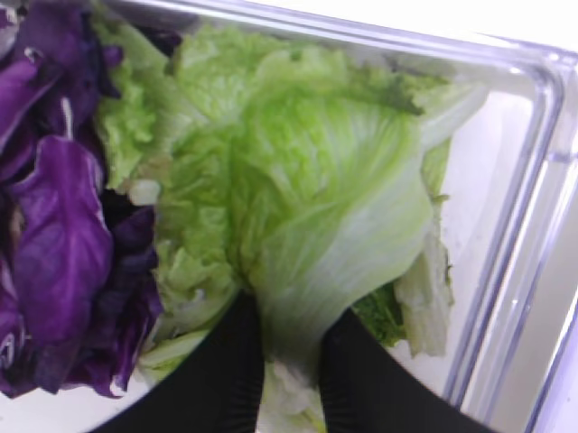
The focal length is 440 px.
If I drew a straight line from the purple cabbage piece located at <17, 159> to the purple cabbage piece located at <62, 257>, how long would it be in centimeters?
3.0 cm

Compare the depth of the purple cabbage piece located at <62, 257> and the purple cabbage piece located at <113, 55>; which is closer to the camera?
The purple cabbage piece located at <113, 55>

